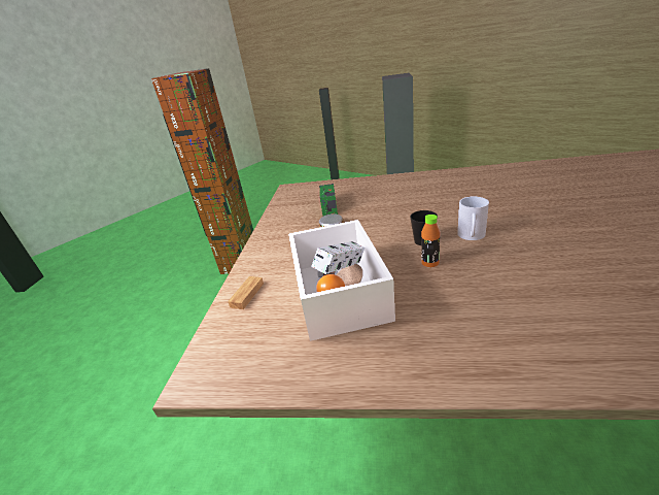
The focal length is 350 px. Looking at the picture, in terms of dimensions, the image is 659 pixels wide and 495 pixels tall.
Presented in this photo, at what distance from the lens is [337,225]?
988mm

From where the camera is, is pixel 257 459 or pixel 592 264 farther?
pixel 257 459

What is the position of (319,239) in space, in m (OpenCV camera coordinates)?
(-0.028, -0.022, 0.997)

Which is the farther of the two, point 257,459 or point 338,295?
point 257,459

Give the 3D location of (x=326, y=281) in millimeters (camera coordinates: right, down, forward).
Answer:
(-6, 75, 786)

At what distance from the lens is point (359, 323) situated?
788mm

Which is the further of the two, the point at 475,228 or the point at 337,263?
the point at 475,228

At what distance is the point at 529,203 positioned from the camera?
1200 mm

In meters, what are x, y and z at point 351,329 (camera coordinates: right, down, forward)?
(0.050, 0.185, 0.792)

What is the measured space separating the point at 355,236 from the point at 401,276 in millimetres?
174

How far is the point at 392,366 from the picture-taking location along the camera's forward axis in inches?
27.48

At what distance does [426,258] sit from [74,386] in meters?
1.959

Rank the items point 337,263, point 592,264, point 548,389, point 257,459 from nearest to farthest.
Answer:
point 548,389 < point 337,263 < point 592,264 < point 257,459

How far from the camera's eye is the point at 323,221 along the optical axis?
1213mm

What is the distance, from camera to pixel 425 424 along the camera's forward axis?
1.420 meters

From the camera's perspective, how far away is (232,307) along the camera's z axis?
36.35 inches

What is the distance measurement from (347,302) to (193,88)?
1.731 metres

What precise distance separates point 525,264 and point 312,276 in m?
0.567

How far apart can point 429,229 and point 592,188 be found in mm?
758

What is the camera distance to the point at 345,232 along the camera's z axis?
1.000 m

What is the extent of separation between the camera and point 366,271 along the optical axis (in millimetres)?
980

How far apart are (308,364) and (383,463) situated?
33.36 inches

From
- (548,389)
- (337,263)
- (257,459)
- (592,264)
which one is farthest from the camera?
(257,459)
